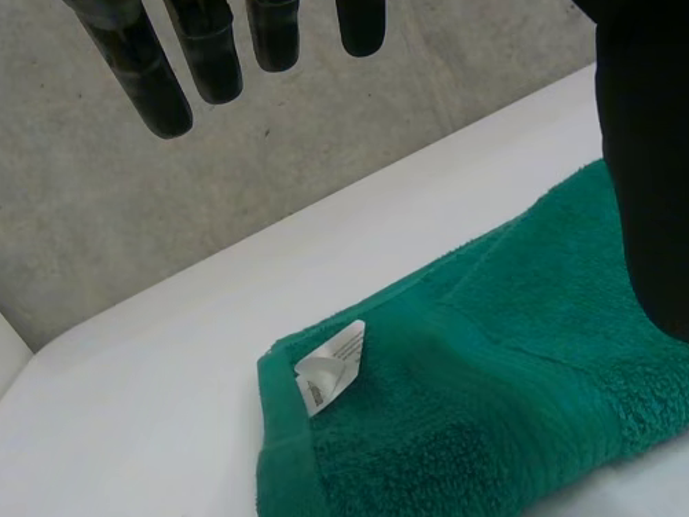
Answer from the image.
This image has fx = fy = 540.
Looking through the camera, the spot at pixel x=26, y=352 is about sixty-three centimetres away.
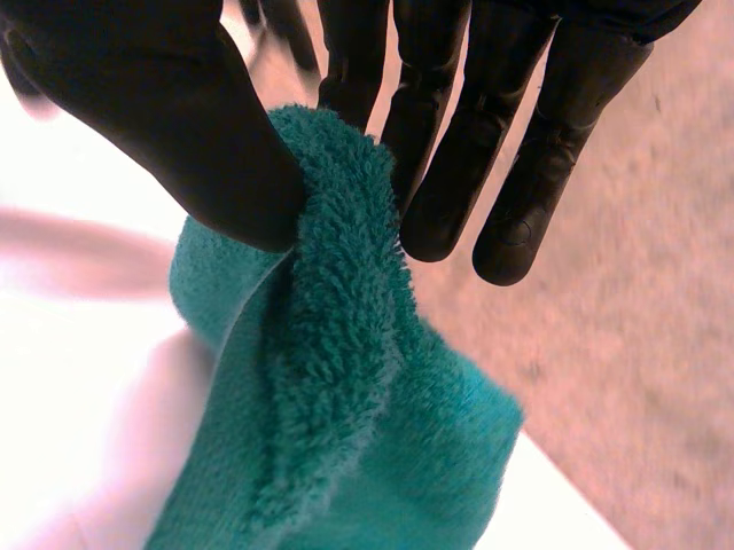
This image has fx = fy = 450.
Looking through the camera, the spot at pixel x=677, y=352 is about fifty-four centimetres away.
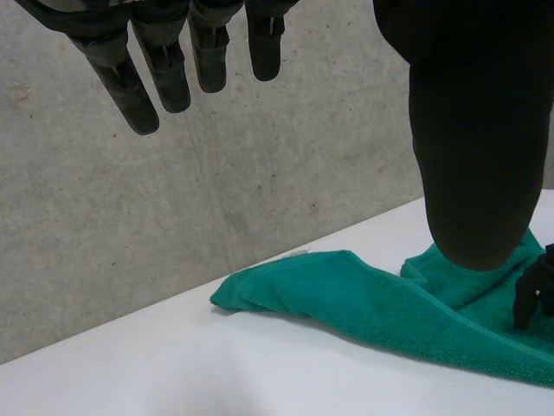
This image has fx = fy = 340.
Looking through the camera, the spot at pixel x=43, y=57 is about fifty-four centimetres away.
